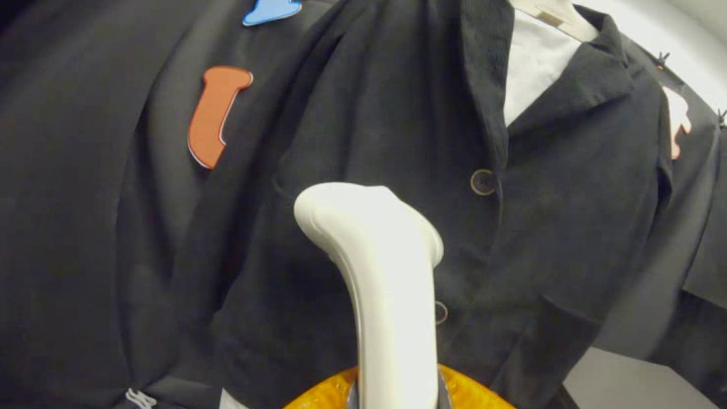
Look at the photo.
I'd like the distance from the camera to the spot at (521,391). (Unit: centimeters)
20.3 cm
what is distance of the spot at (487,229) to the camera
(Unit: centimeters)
21.8 cm
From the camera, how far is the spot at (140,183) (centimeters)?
67.2 cm
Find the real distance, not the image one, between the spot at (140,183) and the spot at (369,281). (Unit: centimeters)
81.1 cm
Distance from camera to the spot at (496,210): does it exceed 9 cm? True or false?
true
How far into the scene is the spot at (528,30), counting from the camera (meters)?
0.233 m
